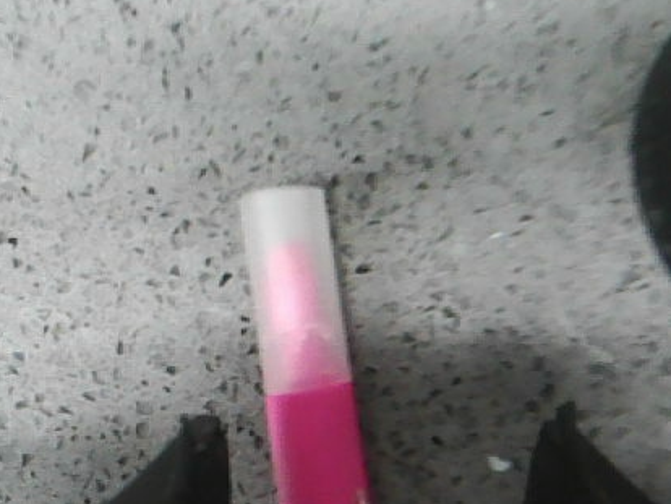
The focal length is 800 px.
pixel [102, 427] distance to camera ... 14.7 centimeters.
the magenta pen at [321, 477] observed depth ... 13.0 centimeters.
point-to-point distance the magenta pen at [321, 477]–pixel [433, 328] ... 3.3 centimeters.
